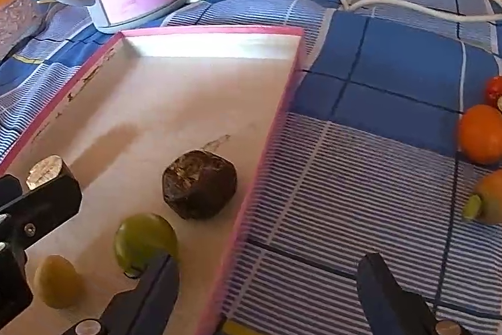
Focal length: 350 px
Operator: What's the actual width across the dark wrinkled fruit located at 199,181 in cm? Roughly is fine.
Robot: 4 cm, roughly.
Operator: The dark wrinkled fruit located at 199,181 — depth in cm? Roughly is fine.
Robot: The depth is 18 cm.
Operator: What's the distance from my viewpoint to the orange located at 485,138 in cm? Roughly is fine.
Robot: About 19 cm.
